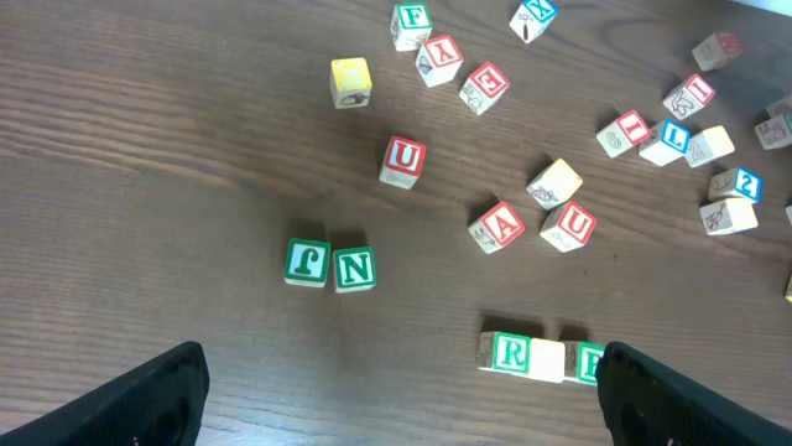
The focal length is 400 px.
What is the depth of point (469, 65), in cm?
40.7
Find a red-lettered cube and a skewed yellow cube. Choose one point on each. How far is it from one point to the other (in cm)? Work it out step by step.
Red-lettered cube: at (499, 227), depth ~ 33.1 cm
Skewed yellow cube: at (350, 78), depth ~ 34.1 cm
Difference across the image ~ 17.6 cm
Depth difference = 34.1 - 33.1 = 1.0 cm
Distance = sqrt(difference across the image**2 + depth difference**2) = sqrt(17.6**2 + 1.0**2) = 17.6 cm
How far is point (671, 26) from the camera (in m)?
0.488
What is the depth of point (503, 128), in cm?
39.5
